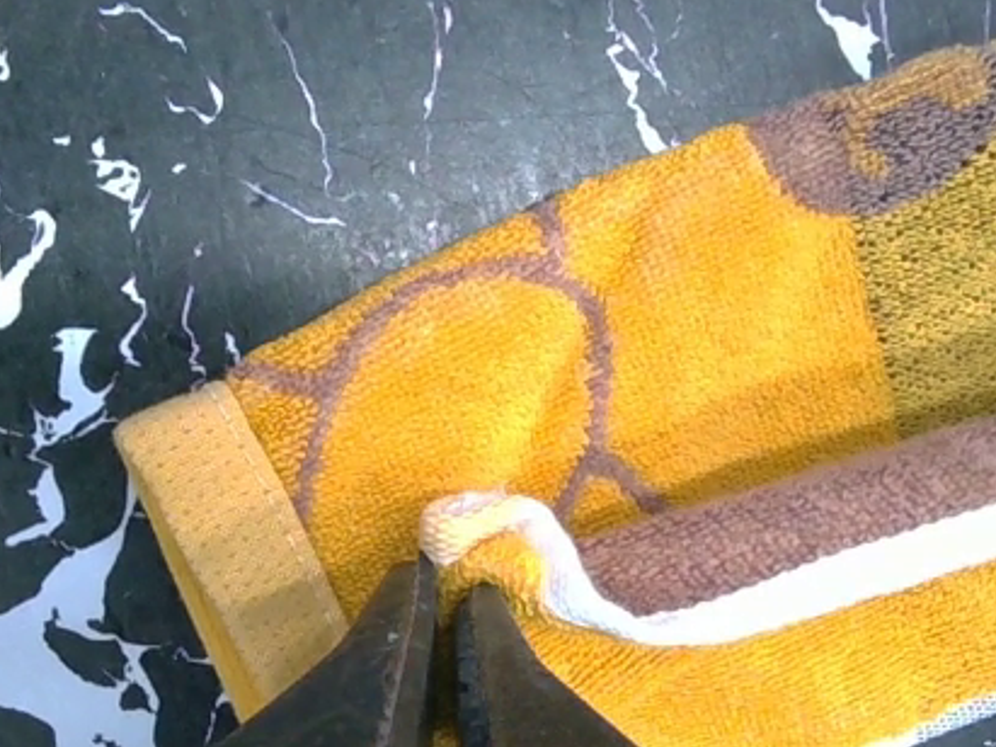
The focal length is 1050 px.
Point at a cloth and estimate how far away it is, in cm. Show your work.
Location: (972, 386)
Edges: (783, 108), (994, 711)
Size in pixels = sqrt((994 - 783)^2 + (711 - 108)^2) = 639 px
Real size ≈ 9.9 cm
Depth = focal length * real size / size in pixels = 1050 * 9.9 / 639 = 16.3 cm
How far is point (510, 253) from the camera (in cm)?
16.2
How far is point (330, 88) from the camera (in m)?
0.165
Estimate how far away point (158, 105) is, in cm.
16.1
